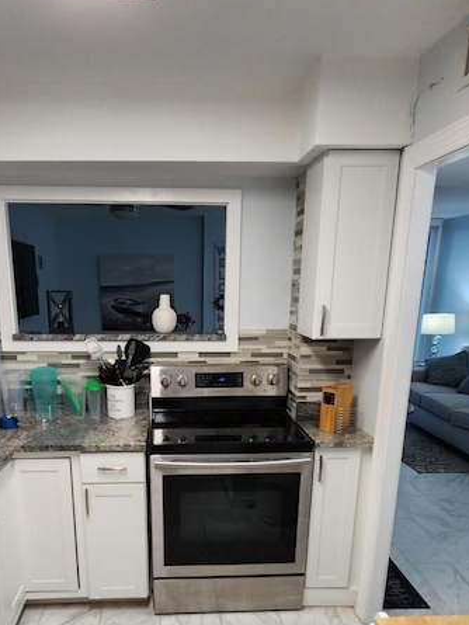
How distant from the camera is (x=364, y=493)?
227 centimetres

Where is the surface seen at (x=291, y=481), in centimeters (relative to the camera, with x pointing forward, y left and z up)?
(220, -27, -80)

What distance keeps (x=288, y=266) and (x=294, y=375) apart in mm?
617

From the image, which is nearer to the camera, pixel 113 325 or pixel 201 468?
pixel 201 468

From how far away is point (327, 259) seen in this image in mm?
2351

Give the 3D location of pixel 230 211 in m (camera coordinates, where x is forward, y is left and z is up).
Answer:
(2.85, 0.04, 0.51)

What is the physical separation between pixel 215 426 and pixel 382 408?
2.81 feet

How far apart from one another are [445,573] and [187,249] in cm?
344

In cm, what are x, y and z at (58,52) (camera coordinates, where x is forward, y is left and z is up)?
(203, 68, 94)

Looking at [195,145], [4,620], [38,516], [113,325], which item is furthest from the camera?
[113,325]

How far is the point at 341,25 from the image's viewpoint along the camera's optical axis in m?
1.99

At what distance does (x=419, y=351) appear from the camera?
7052 millimetres

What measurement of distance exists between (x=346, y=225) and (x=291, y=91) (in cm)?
66

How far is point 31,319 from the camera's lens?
126 inches

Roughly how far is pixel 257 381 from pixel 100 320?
2.46 meters

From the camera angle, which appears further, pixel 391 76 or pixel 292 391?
pixel 292 391

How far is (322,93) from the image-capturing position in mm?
2238

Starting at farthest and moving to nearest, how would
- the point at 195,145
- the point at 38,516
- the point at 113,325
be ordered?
the point at 113,325 → the point at 195,145 → the point at 38,516

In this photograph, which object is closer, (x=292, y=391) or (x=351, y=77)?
(x=351, y=77)

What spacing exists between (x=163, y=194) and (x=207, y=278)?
2.14 m

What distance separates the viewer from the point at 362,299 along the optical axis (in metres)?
2.36

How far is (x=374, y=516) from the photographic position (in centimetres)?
219

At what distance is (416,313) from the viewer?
223 cm
